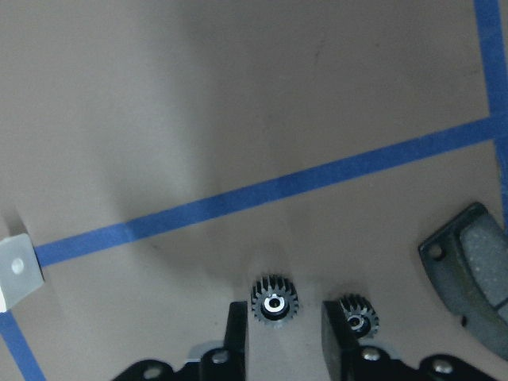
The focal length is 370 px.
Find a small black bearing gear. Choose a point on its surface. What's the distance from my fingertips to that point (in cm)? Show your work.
Where the fingertips would meet: pixel (284, 323), depth ≈ 16.0 cm
Small black bearing gear: pixel (274, 298), depth ≈ 16.9 cm
Forward = object depth − fingertip depth = 16.9 − 16.0 = 0.9 cm
Right of the fingertips ≈ -0.4 cm
Down from the fingertips ≈ -0.9 cm
Straight-line distance = √(forward² + right² + down²) = √(0.9² + (-0.4)² + (-0.9)²) = 1.3 cm
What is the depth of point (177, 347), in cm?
18.0
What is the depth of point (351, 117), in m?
0.157
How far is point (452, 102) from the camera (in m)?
0.157
